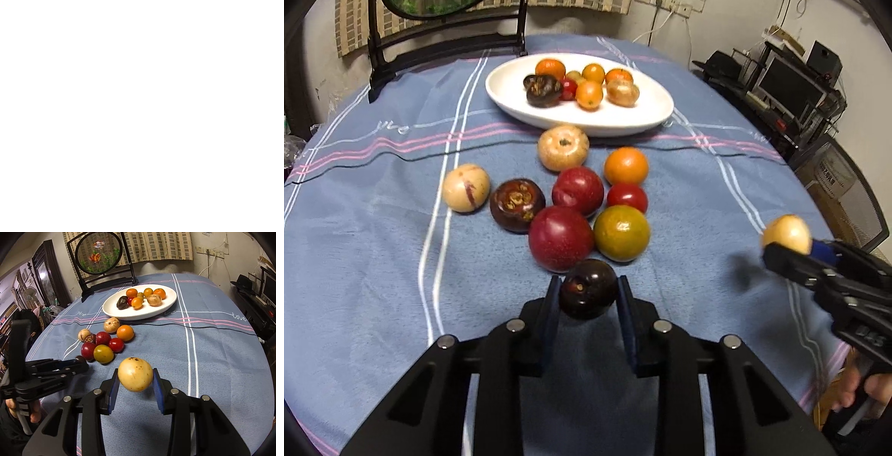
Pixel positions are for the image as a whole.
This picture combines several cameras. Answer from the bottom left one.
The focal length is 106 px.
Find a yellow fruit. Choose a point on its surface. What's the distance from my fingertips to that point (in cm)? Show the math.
Where the fingertips would meet: pixel (137, 373), depth ≈ 12.9 cm
Yellow fruit: pixel (135, 374), depth ≈ 9.8 cm
Forward = object depth - fingertip depth = 9.8 - 12.9 = -3.1 cm
Right of the fingertips ≈ -0.2 cm
Down from the fingertips ≈ -0.8 cm
Straight-line distance = √(forward² + right² + down²) = √((-3.1)² + (-0.2)² + (-0.8)²) = 3.2 cm
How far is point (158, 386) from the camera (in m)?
0.087
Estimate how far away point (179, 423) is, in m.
0.044
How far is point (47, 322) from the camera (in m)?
1.722
